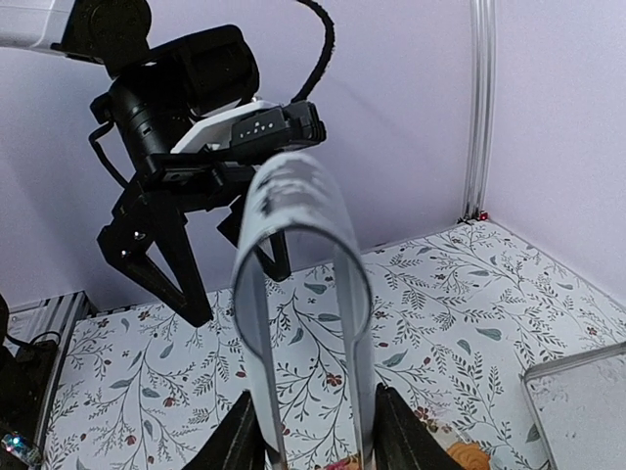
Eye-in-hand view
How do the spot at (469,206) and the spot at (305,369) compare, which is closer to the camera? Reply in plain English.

Of the spot at (469,206) and the spot at (305,369), the shallower in depth is the spot at (305,369).

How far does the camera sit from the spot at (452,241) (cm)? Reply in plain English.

Along the camera's viewing axis, the spot at (452,241) is 51.0 centimetres out.

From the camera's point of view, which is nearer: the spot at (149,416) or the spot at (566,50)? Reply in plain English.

Of the spot at (149,416) and the spot at (566,50), the camera is closer to the spot at (149,416).

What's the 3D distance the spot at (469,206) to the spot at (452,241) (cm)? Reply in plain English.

The distance separating the spot at (469,206) and the spot at (452,241) is roughly 15.8 centimetres.

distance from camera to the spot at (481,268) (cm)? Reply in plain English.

The scene depth at the spot at (481,268) is 43.6 centimetres.

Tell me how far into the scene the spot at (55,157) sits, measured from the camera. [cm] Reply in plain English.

The spot at (55,157) is at a depth of 35.6 centimetres.

